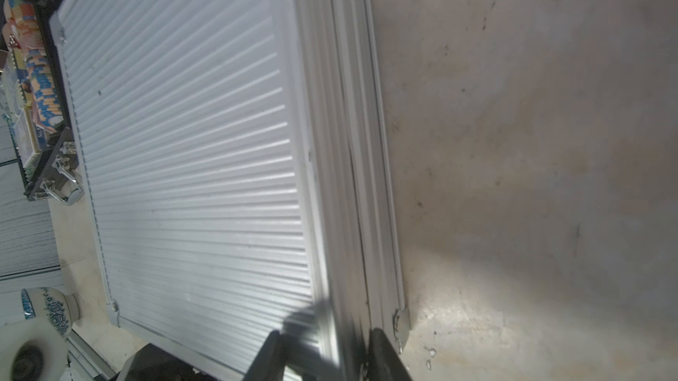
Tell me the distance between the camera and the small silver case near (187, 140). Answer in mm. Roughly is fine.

103 mm from the camera.

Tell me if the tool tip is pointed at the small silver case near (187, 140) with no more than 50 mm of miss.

no

